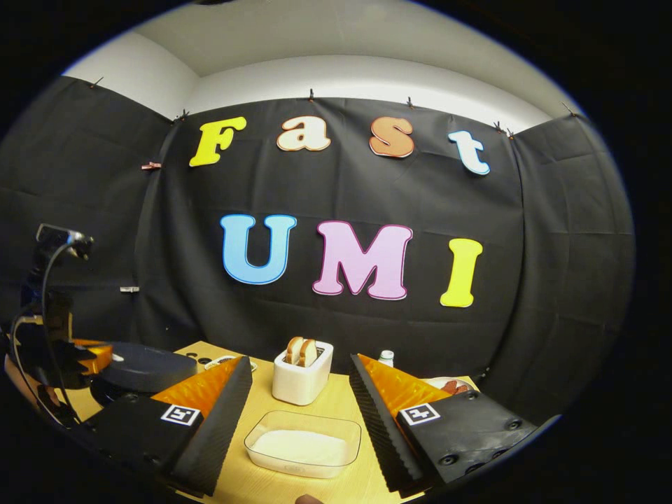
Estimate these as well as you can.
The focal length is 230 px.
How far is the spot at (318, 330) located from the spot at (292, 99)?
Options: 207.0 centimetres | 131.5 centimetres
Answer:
131.5 centimetres
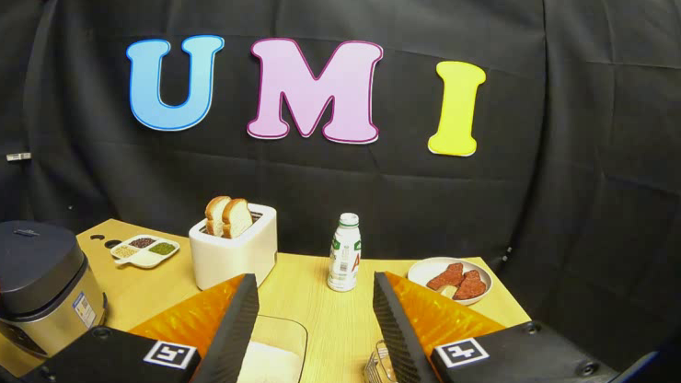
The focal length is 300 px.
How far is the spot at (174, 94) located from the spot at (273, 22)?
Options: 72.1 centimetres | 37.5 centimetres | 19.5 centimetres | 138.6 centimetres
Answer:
37.5 centimetres
